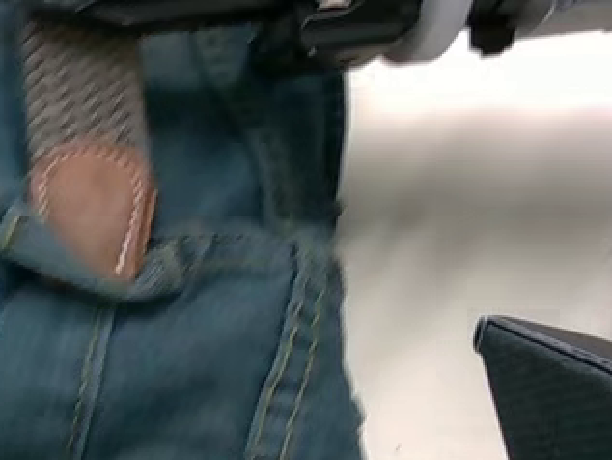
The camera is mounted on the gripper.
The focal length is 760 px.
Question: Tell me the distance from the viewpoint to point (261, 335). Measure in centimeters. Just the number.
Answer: 21.8

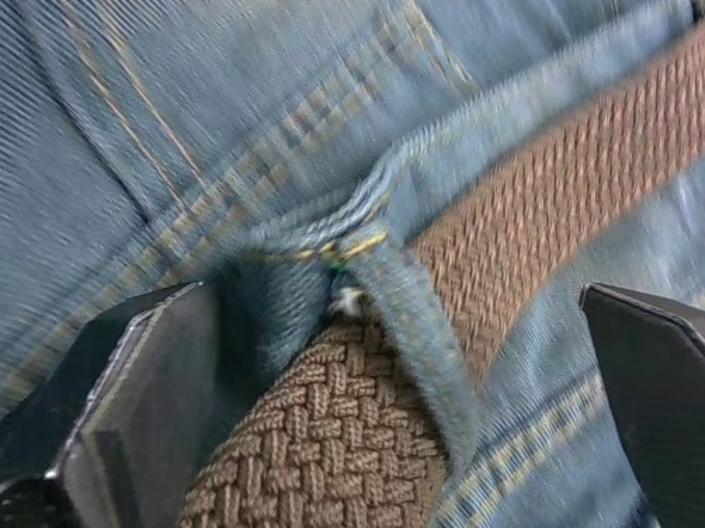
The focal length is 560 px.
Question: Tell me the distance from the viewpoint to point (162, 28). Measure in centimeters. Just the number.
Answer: 10.9

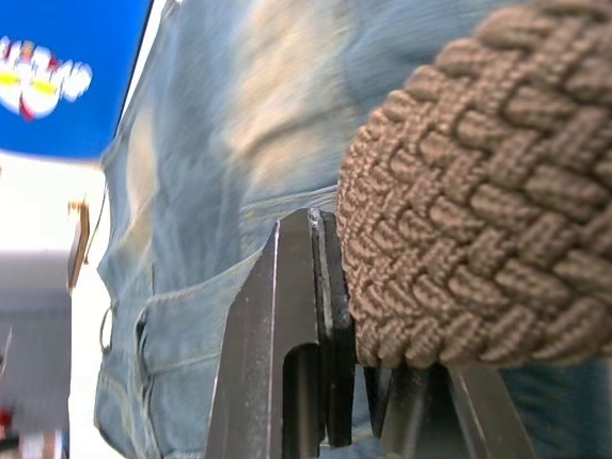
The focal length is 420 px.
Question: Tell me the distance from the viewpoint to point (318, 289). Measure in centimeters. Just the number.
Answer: 6.4

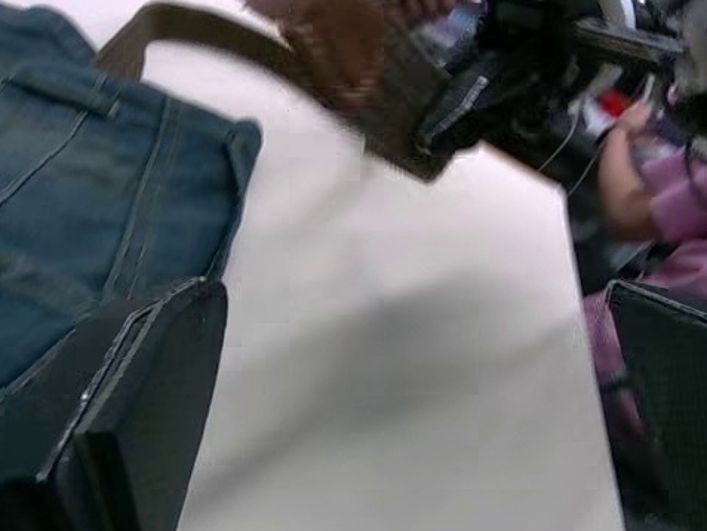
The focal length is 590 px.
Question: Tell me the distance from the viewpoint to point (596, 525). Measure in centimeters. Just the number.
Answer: 27.8

